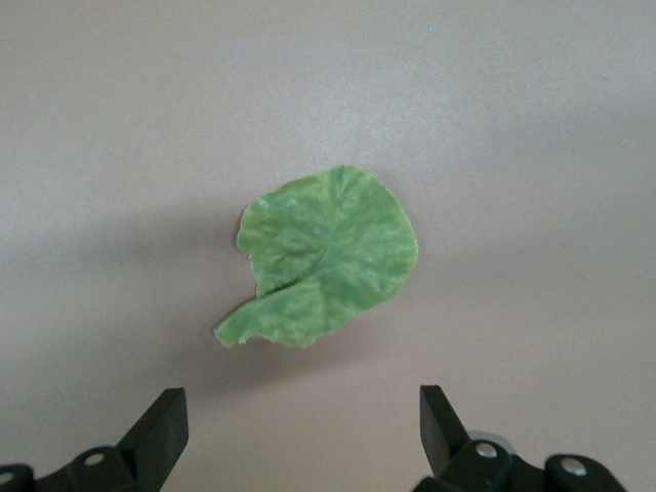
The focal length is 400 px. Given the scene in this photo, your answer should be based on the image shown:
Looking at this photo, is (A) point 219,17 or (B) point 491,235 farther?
(B) point 491,235

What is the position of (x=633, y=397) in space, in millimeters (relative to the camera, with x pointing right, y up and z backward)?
(240, -118, -310)

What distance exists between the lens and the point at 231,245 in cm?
26.2

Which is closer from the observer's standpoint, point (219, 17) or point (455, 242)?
point (219, 17)

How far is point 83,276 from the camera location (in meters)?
0.26

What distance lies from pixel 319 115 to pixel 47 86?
16.4cm

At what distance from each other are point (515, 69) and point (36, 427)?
1.325 ft

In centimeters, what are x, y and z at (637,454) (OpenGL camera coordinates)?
(24.9, -16.8, -32.0)

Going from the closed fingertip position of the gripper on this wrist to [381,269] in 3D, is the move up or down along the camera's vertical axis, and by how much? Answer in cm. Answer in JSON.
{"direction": "up", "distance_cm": 4.5}

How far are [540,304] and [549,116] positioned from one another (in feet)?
0.44

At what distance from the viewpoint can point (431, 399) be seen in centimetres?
13.5

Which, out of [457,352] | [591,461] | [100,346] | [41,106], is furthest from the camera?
[457,352]

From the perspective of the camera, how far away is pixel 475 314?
0.939 ft

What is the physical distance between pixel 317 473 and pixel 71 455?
174mm

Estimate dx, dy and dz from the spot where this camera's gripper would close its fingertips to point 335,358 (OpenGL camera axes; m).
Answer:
(0.015, -0.019, -0.118)

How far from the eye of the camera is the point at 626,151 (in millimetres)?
276

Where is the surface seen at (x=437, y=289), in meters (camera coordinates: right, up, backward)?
(0.075, -0.030, -0.280)

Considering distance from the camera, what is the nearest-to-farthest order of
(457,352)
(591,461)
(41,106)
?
(591,461), (41,106), (457,352)

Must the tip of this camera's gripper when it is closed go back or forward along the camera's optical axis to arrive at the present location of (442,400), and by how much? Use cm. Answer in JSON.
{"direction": "back", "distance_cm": 3.0}

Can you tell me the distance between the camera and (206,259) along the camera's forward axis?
26.2 centimetres

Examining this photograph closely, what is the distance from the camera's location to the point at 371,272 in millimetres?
270

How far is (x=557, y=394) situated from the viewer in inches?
11.95

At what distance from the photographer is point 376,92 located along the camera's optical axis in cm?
25.4

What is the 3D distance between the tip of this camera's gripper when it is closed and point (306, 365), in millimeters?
120

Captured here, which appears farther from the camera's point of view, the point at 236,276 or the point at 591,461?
the point at 236,276

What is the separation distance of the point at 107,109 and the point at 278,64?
0.356ft

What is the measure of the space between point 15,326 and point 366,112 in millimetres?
268
